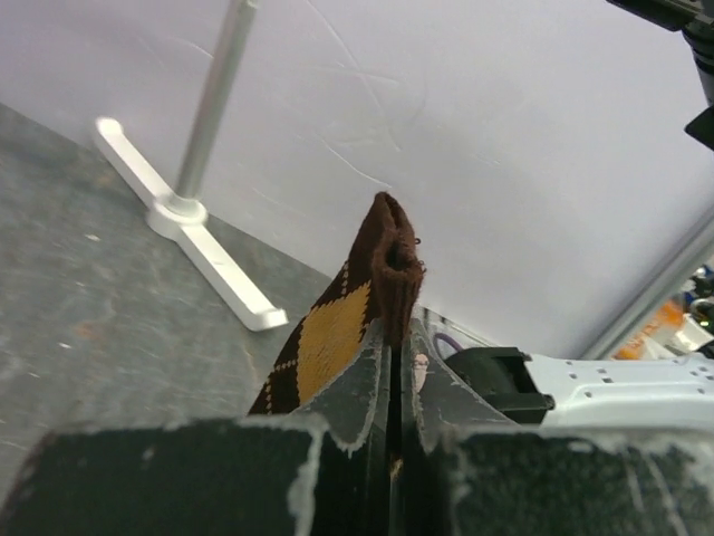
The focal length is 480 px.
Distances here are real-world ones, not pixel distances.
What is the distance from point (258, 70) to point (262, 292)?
0.262 meters

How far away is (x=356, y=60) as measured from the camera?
56.4 cm

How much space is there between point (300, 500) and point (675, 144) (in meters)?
0.682

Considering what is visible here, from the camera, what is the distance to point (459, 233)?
64.5 centimetres

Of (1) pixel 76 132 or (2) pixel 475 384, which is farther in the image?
(1) pixel 76 132

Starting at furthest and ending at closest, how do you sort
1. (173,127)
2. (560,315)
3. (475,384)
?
(560,315), (173,127), (475,384)

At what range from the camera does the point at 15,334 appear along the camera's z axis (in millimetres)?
370

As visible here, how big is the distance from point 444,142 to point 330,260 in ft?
0.721

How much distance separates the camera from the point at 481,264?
0.660 meters

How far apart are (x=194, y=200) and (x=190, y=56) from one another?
0.584 feet

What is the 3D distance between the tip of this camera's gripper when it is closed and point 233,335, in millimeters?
352

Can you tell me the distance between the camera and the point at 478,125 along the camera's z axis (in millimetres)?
579

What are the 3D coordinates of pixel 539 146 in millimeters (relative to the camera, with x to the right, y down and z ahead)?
(227, -151, 580)

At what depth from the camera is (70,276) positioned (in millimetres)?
438

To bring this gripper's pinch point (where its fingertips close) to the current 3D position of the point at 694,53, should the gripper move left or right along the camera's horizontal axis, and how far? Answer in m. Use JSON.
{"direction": "right", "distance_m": 0.163}

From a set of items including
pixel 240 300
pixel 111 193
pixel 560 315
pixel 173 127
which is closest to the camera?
pixel 240 300

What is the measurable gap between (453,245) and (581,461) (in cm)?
63.5

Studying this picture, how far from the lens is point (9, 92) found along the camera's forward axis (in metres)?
0.627

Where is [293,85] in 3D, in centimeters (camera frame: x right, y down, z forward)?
(-7.4, -21.8, 58.5)

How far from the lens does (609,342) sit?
66.8 cm

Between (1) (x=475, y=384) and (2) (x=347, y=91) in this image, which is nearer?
(1) (x=475, y=384)

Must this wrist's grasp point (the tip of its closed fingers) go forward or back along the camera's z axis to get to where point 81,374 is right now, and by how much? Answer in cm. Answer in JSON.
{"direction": "forward", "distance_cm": 21.9}

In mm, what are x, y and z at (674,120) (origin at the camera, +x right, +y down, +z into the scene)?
(385, -180, 547)

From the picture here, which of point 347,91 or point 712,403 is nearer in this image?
point 712,403

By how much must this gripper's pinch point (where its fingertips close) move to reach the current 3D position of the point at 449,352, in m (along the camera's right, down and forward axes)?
(0.112, 0.094, 0.493)

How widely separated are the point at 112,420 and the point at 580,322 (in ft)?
1.974

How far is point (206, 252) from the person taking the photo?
525mm
